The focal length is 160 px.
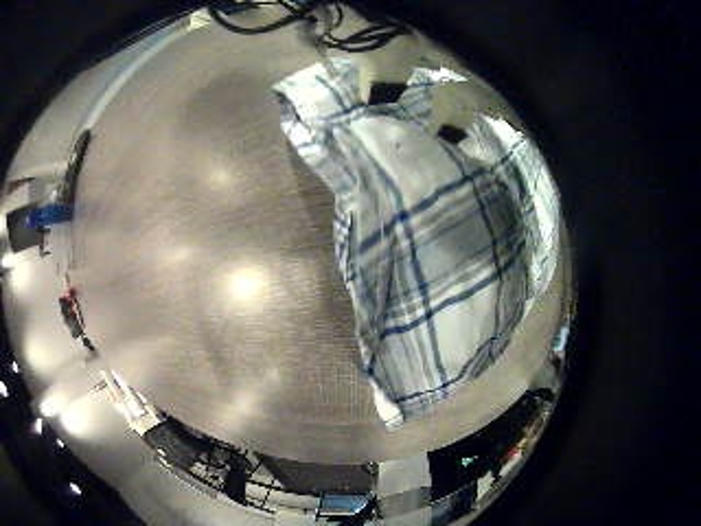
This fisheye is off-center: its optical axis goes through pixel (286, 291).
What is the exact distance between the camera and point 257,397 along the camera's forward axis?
0.13 m

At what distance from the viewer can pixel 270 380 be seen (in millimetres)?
115

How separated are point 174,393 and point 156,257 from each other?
0.19 meters

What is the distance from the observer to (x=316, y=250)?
0.269ft

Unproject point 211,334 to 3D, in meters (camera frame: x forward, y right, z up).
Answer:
(0.120, -0.058, -0.033)

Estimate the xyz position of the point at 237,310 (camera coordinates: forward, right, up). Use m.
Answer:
(0.106, -0.032, -0.012)

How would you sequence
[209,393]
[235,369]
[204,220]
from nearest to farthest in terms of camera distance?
[204,220]
[235,369]
[209,393]

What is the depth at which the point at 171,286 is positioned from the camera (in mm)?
120

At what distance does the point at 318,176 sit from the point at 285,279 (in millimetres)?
58

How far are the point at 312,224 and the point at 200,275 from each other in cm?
8.2

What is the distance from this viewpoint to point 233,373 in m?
0.12

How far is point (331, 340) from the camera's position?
0.09 metres

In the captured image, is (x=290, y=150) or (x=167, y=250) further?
(x=167, y=250)

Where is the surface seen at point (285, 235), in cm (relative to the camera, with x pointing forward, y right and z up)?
(8.4, 0.0, 3.0)

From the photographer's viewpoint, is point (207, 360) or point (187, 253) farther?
point (207, 360)

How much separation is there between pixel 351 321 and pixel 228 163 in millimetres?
119

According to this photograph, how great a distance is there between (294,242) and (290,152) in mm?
51

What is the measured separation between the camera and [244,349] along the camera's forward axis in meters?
0.11

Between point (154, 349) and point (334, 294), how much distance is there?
0.21 m

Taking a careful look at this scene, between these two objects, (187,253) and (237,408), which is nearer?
(187,253)

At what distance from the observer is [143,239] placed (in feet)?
0.39

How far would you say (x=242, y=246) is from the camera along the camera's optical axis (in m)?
0.09

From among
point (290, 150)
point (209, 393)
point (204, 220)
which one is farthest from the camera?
point (209, 393)
